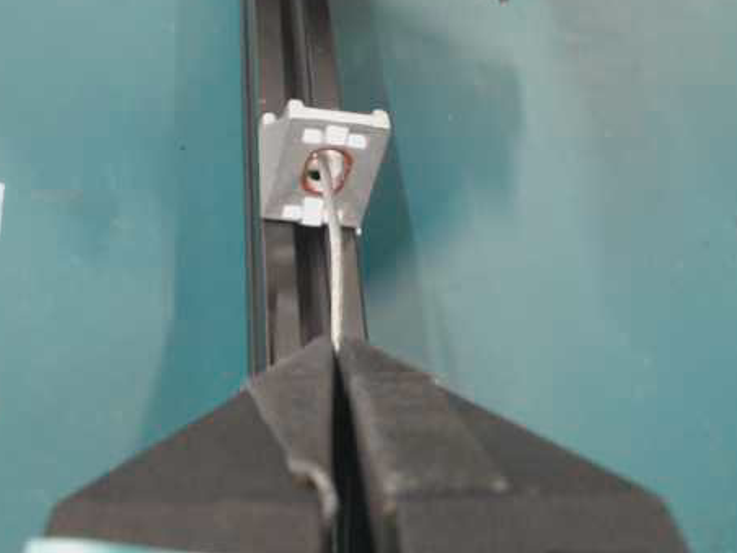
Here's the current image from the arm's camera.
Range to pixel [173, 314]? 23.7 centimetres
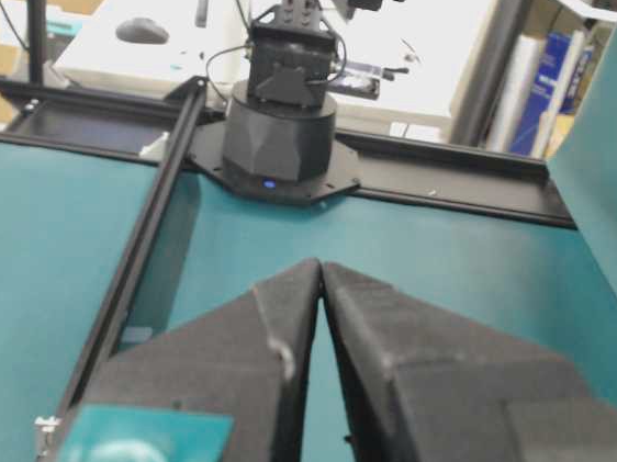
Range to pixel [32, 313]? 56.7 centimetres
